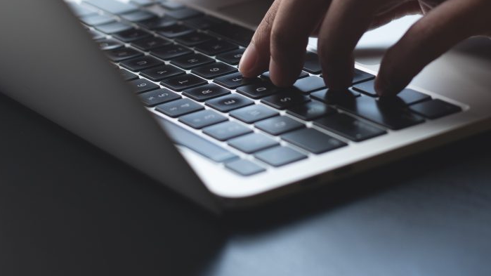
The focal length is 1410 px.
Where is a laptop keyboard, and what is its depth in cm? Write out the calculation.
Location: (230, 100)
Edge pixels: (72, 8), (457, 112)
Size in the image = √((457 − 72)² + (112 − 8)²) = 399 px
Real size ≈ 18.5 cm
Depth = focal length × real size / size in the image = 1410 × 18.5 / 399 = 65.4 cm
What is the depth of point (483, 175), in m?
0.593
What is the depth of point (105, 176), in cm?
60.5
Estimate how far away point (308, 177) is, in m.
0.578
